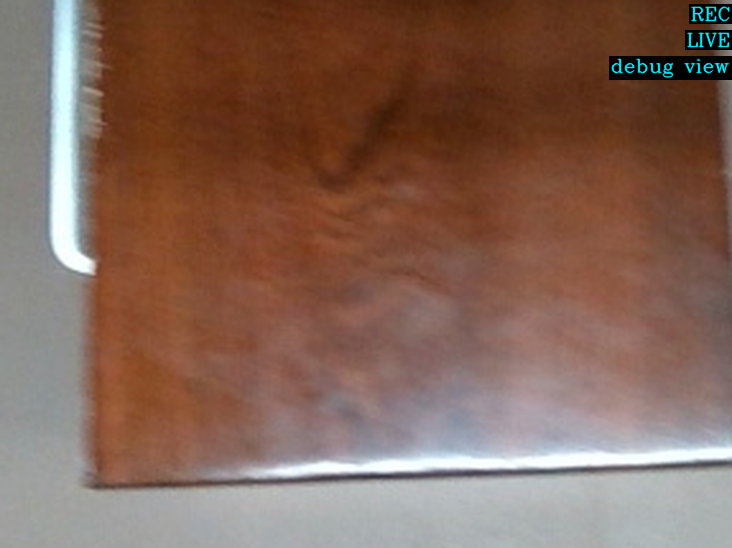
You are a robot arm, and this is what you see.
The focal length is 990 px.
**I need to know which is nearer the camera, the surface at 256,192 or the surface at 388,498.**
The surface at 256,192.

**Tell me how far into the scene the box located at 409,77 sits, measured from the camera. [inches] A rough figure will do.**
16 inches.

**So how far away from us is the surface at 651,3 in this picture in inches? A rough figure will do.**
15 inches.

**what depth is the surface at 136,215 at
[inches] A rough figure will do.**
16 inches.

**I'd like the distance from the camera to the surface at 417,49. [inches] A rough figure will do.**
16 inches.

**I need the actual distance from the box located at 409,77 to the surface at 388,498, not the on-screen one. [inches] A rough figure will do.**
11 inches.

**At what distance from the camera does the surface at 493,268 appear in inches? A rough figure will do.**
15 inches.

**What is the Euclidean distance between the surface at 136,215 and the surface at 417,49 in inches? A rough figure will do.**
5 inches.

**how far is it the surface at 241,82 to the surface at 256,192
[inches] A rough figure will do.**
2 inches.

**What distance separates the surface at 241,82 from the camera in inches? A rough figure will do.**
16 inches.

